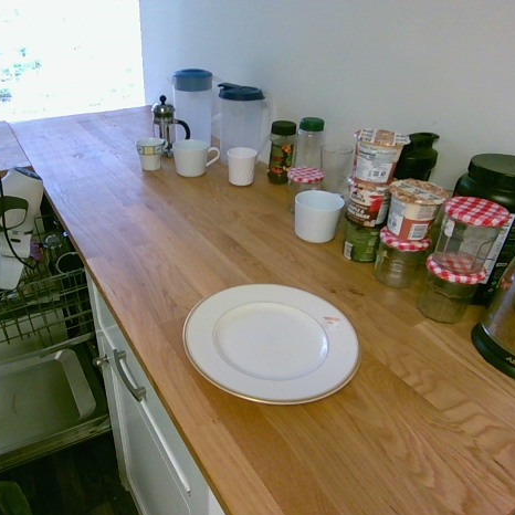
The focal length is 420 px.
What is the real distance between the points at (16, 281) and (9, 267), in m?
0.036
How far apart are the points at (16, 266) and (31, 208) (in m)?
0.135
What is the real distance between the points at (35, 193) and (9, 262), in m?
0.163
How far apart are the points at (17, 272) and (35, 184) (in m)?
0.202
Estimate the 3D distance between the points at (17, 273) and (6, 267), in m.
0.027
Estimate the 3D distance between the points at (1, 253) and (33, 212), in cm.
11.5
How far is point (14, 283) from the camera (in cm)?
95.8
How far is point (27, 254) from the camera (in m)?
0.952
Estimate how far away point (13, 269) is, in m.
0.945
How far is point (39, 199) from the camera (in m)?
0.963
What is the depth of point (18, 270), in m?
0.950
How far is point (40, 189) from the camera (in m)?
0.954
